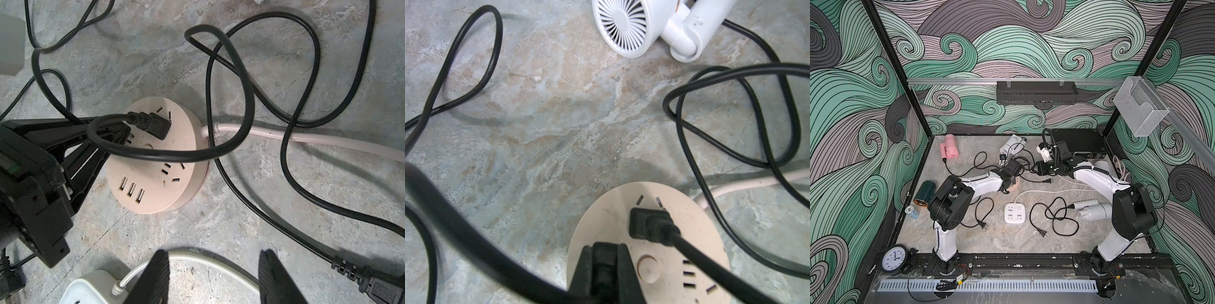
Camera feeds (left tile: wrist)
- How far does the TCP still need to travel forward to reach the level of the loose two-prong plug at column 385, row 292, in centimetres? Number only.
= 3.5
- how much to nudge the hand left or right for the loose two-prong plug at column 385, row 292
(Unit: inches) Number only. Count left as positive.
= -4.6
